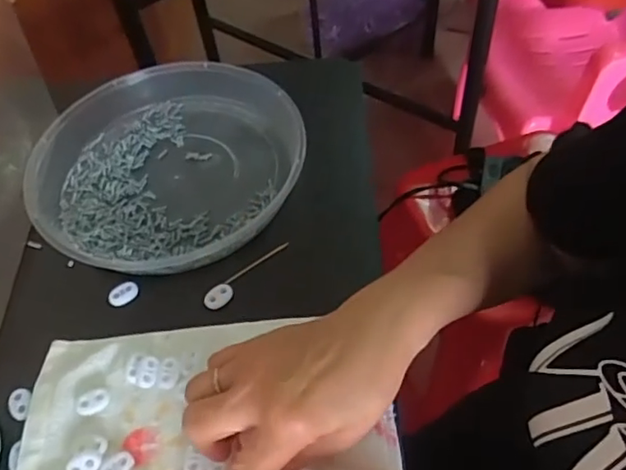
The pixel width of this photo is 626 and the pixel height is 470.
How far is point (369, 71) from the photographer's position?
189.2 cm

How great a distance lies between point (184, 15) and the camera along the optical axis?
1.513 m

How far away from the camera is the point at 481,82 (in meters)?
1.237

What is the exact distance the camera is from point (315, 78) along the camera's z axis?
65.20 inches

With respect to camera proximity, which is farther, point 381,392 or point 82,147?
point 82,147

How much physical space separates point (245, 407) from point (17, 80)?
40.3 cm

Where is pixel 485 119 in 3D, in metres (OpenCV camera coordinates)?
(0.394, -0.263, 1.288)

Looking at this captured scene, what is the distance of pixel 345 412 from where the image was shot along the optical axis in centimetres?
30.4

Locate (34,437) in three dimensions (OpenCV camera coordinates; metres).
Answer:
(-0.183, 0.133, 0.371)

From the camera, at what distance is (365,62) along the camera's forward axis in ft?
6.018

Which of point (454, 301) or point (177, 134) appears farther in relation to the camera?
point (177, 134)

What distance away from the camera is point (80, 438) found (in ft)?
1.210

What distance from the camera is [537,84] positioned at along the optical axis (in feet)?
4.167

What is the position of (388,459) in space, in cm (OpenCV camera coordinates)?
(4.7, 14.1, 35.6)

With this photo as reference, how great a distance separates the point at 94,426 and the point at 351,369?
0.186 meters

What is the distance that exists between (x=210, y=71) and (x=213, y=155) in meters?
0.089

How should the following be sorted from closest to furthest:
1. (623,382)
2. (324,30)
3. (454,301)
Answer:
1. (623,382)
2. (454,301)
3. (324,30)

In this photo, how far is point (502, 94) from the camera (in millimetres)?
1256

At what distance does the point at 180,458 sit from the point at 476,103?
1104mm

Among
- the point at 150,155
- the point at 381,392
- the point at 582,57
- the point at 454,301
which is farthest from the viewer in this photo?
the point at 582,57

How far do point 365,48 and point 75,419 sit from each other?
1586mm

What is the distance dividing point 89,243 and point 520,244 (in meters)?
0.339

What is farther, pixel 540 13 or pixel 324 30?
pixel 324 30
